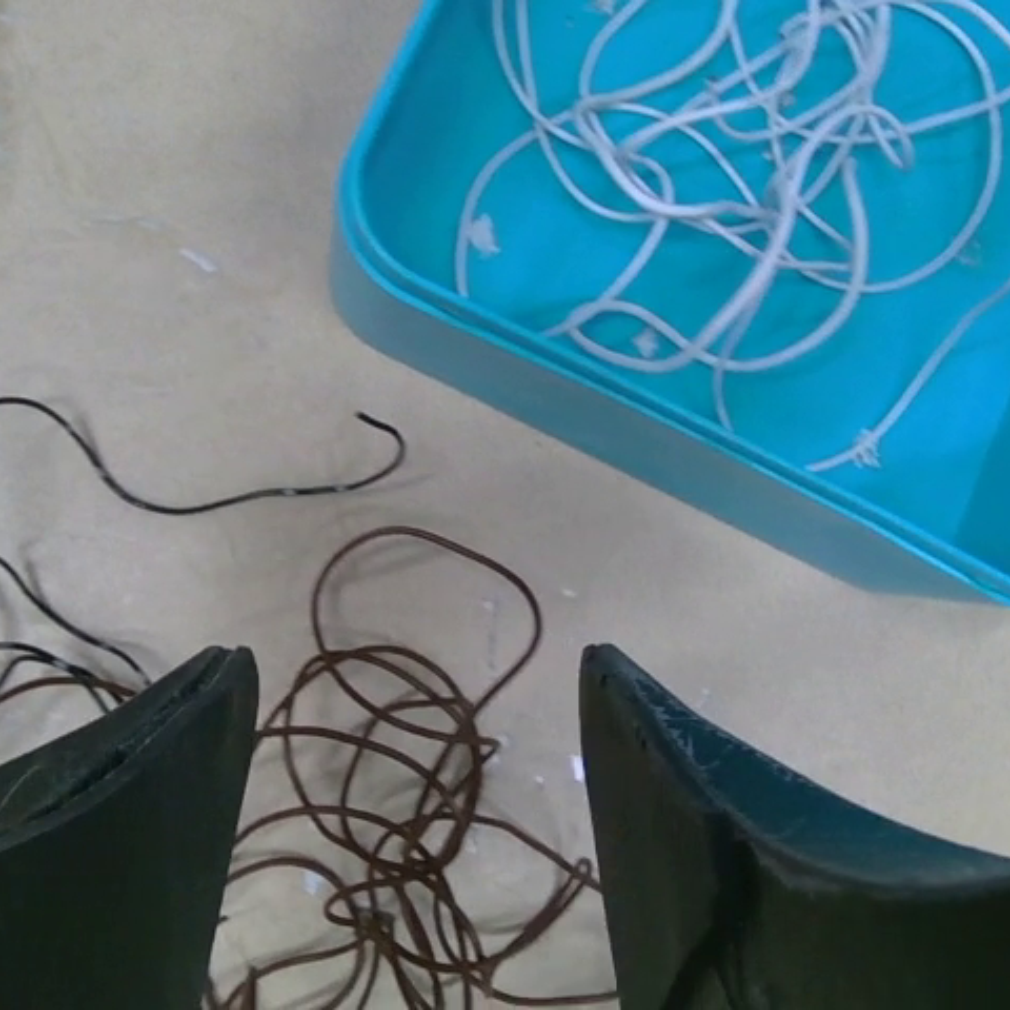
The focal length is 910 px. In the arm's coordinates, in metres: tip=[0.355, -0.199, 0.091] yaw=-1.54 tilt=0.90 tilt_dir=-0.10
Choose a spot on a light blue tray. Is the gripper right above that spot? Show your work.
Light blue tray: pixel (996, 514)
Where the gripper would land: (379, 634)
Gap right in the picture ≈ 0.159 m
Gap up in the picture ≈ 0.031 m
Picture right, in the arm's axes = (cos(yaw), sin(yaw)) = (cos(-1.54), sin(-1.54)) = (0.031, -1.000)
Picture up, in the arm's axes = (-sin(yaw), cos(yaw)) = (1.000, 0.031)
Move = gap right × picture right + gap up × picture up = 0.159 × (0.031, -1.000) + 0.031 × (1.000, 0.031) = (0.036, -0.158) m
Goal = tip + move = (0.355, -0.199) + (0.036, -0.158) = (0.391, -0.357) m
Length of the move = √(0.036² + (-0.158)²) = 0.162 m
Lined up (within 0.02 m)? 0.162 ≥ 0.02, so no
